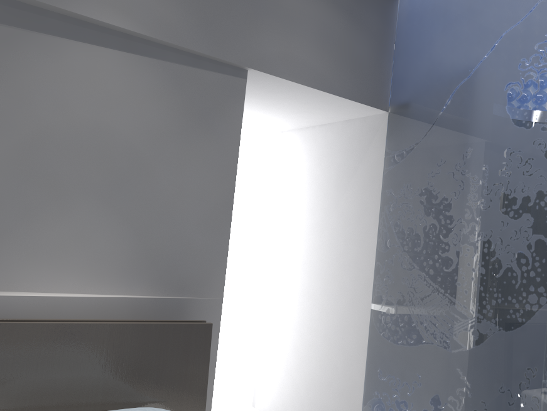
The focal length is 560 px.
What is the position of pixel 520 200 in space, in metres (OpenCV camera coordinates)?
(1.08, -0.02, 2.45)

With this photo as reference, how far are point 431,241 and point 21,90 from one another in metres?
2.00

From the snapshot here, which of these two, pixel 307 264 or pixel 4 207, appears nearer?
pixel 4 207

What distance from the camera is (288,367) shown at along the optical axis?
3.71 metres

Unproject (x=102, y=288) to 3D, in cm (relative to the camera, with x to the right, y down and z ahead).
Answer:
(-71, 34, 230)

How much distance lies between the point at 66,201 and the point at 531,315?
1974mm

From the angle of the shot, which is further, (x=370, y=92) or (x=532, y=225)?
(x=370, y=92)

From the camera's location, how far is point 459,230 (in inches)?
106

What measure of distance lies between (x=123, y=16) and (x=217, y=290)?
1268mm

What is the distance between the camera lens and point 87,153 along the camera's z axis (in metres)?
2.26

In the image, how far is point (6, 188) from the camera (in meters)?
2.09

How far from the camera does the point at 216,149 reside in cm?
260

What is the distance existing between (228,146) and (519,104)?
4.39 feet

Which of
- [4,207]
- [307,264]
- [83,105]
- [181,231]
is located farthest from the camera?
[307,264]

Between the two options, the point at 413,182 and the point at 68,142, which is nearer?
the point at 68,142

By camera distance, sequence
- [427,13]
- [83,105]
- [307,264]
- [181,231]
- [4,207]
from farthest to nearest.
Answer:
1. [307,264]
2. [427,13]
3. [181,231]
4. [83,105]
5. [4,207]

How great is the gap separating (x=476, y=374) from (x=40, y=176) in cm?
206

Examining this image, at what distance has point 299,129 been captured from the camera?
155 inches

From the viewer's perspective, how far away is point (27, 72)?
2133mm

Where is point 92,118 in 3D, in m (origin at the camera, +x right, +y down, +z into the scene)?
(-0.74, -0.36, 2.27)

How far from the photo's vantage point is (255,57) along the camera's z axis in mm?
2679

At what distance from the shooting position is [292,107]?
132 inches

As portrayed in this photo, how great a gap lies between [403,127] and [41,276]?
1.99 m
